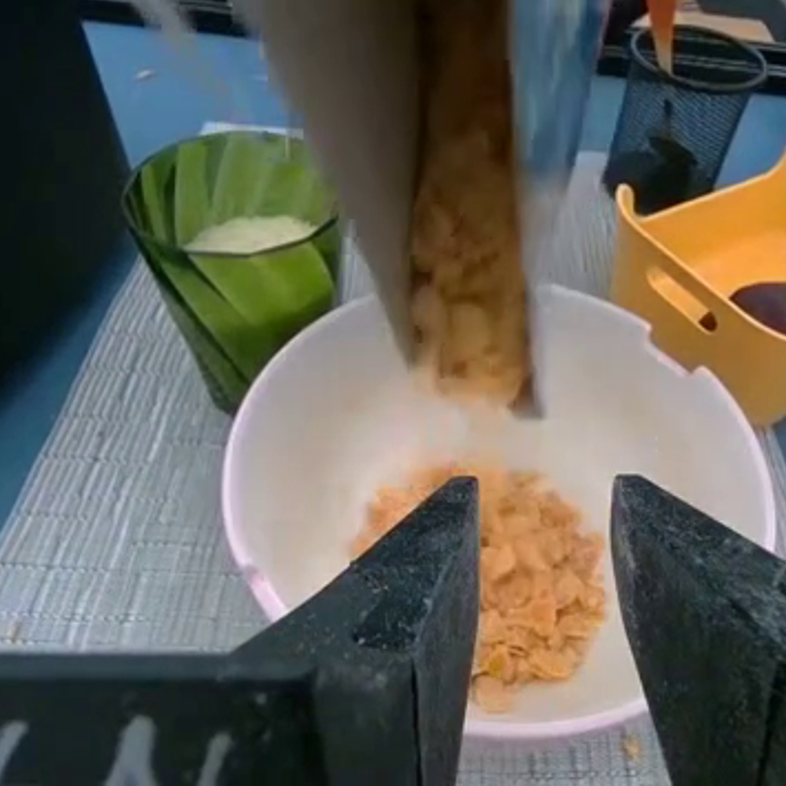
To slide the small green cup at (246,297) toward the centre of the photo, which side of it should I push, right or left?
Left
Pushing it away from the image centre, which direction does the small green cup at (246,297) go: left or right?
Left
